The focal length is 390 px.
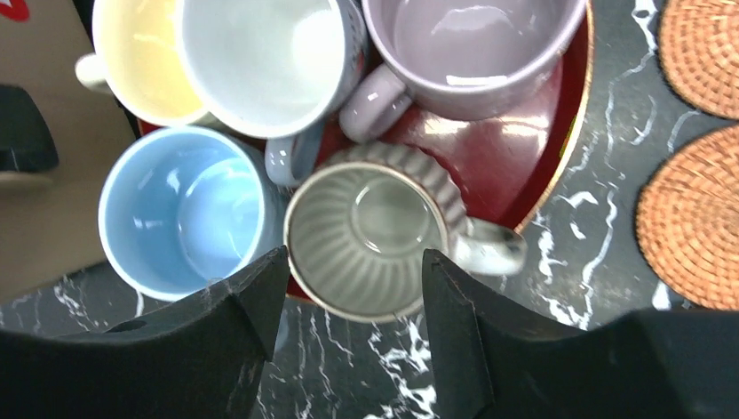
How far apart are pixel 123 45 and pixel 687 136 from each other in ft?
1.06

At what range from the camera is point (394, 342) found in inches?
11.34

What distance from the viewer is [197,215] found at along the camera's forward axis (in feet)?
0.80

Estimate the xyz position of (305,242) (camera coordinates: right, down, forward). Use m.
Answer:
(-0.035, 0.018, 0.210)

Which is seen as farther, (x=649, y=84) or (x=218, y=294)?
(x=649, y=84)

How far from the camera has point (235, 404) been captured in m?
0.09

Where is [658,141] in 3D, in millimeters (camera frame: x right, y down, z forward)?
(168, -40, 220)

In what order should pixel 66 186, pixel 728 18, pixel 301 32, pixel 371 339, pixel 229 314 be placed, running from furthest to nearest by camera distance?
1. pixel 371 339
2. pixel 66 186
3. pixel 728 18
4. pixel 301 32
5. pixel 229 314

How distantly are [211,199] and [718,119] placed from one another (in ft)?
0.98

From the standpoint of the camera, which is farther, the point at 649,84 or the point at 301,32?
the point at 649,84

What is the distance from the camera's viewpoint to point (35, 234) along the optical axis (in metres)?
0.22

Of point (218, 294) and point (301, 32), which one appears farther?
point (301, 32)

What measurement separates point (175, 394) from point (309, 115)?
0.351 ft

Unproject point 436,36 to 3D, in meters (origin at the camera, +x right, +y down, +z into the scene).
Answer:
(0.041, -0.104, 0.233)

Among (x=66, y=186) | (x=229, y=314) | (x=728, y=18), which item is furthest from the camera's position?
(x=66, y=186)

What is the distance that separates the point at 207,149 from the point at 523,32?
194 mm

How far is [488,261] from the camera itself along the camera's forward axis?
0.615ft

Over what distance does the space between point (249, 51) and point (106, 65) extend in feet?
0.34

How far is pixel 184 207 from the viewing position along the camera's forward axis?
0.797ft

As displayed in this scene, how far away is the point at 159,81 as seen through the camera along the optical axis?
21.8cm

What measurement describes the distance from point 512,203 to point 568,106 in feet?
0.21

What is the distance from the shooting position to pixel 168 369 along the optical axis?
0.199 ft

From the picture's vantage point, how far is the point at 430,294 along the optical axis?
0.421ft
